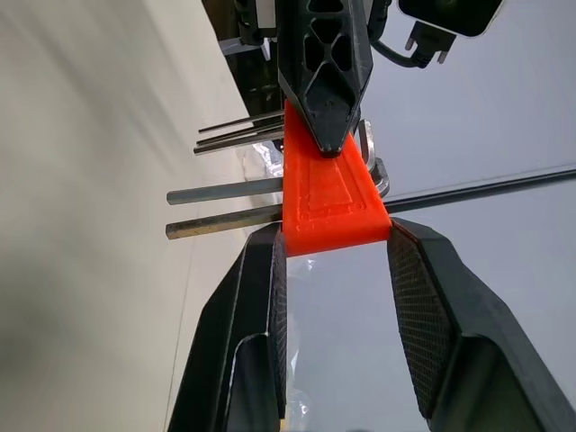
Out of the surface at (464,323) and the surface at (130,143), which is closer in? Answer in a sentence. Answer: Of the surface at (464,323) and the surface at (130,143), nearest the camera position is the surface at (464,323).
Checking: how far is the surface at (238,381) from my camera right now? Answer in a sentence. Answer: The distance between the lens and the surface at (238,381) is 0.057 meters.
Find the distance between the surface at (280,228) and the camera. Answer in a sentence. Answer: The estimated depth of the surface at (280,228) from the camera is 0.092 meters.
Is the surface at (405,274) further back in the scene than the surface at (298,34)? Answer: No
What's the camera depth reading for the surface at (339,37)? Answer in a sentence. Answer: In this image, the depth of the surface at (339,37) is roughly 0.104 meters.
Distance between the surface at (298,34) and the surface at (238,381) please
Answer in a sentence. Answer: The distance from the surface at (298,34) to the surface at (238,381) is 0.093 meters.
distance the surface at (130,143) and the surface at (280,228)
Answer in a sentence. Answer: The surface at (130,143) and the surface at (280,228) sit about 0.209 meters from each other.
